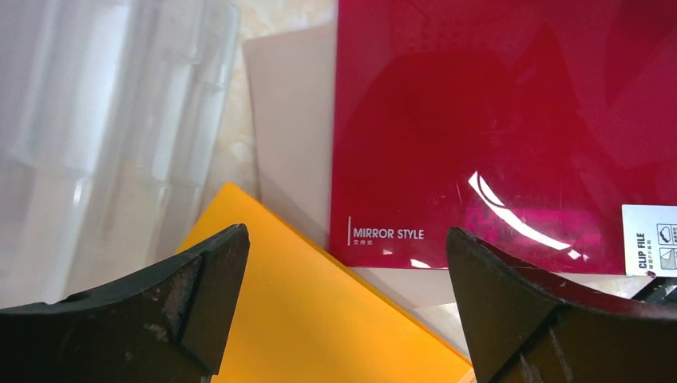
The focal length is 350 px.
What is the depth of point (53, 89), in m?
0.14
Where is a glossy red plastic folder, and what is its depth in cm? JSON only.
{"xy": [506, 121], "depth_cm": 27.6}
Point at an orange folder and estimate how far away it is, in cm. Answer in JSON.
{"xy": [320, 330], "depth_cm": 25.5}
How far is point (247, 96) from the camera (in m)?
0.30
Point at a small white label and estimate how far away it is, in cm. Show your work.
Position in the image: (650, 221)
Edges: (649, 206), (649, 274)
Apparent span = 274 - 206 = 68 px
Real span ~ 5.2 cm
Distance = focal length * real span / apparent span = 350 * 5.2 / 68 = 26.8 cm
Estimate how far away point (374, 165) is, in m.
0.27
